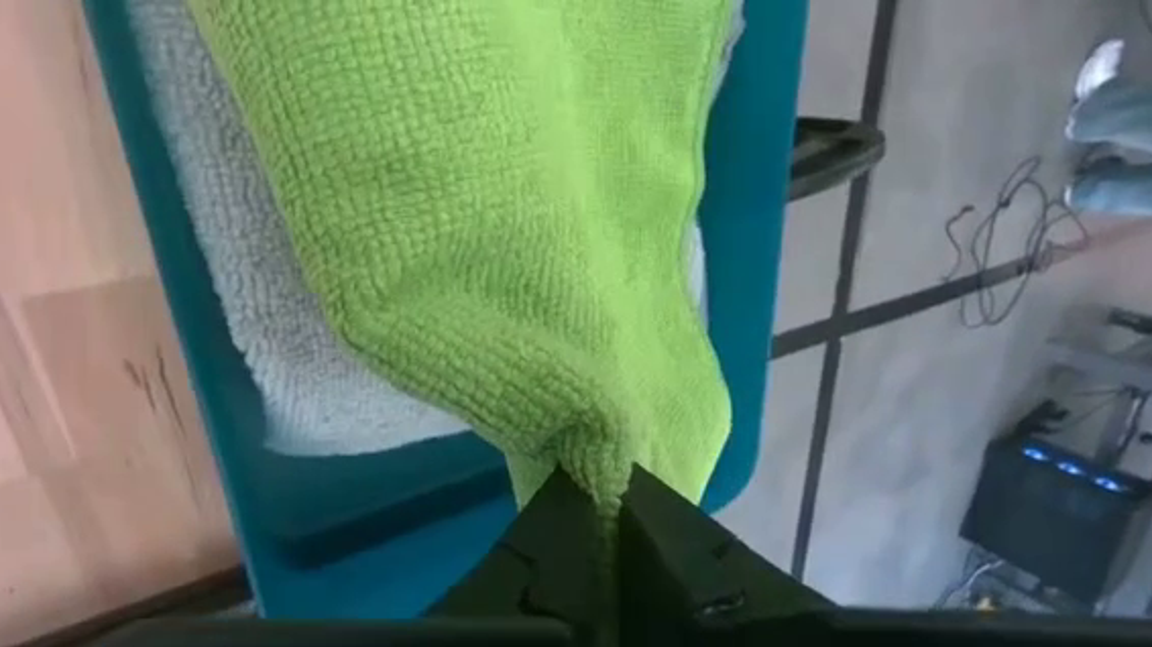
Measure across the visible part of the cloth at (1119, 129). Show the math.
Real size ≈ 44.5 cm
Endpoints: (1119, 78), (1119, 212)
Size in pixels = 212 − 78 = 134 px
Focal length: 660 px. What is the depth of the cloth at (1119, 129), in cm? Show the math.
Distance from the camera = focal length × real size / size in pixels = 660 × 44.5 / 134 = 219.2 cm
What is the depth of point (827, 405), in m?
1.994
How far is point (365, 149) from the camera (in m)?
0.106
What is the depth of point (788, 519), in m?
2.109
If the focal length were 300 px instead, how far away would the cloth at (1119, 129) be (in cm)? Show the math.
Distance from the camera = focal length × real size / size in pixels = 300 × 44.5 / 134 = 99.6 cm
